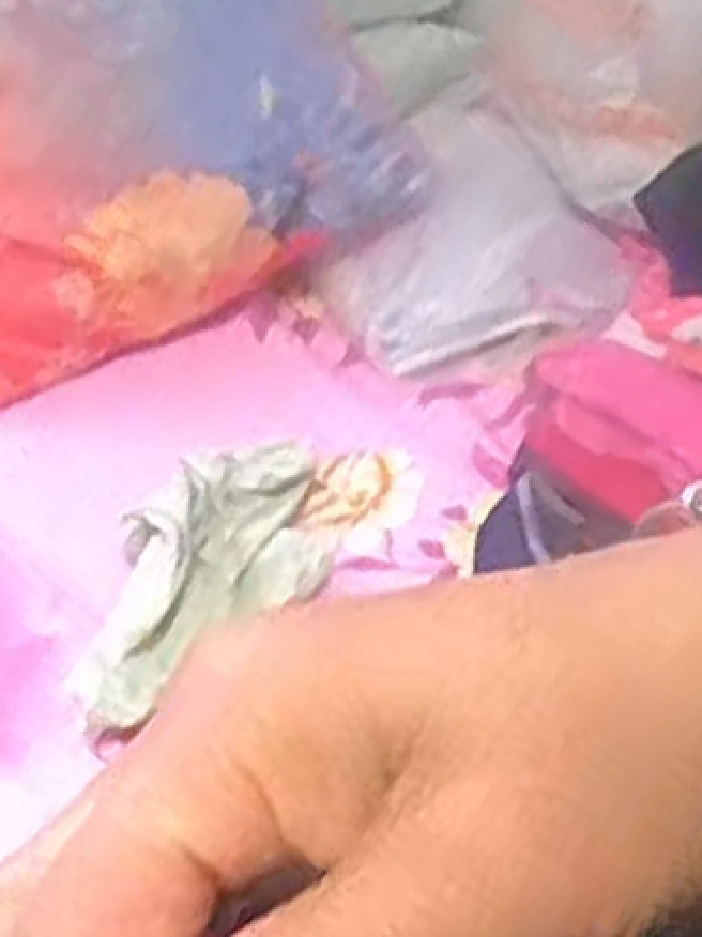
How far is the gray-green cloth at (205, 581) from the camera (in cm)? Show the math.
Edges: (76, 669), (315, 485)
Physical span ≈ 19.0 cm
Span in pixels = √((315 − 76)² + (669 − 485)²) = 302 px
Focal length ≈ 1600 px
Distance from the camera = focal length × physical span ÷ span in pixels = 1600 × 19.0 ÷ 302 = 100.7 cm
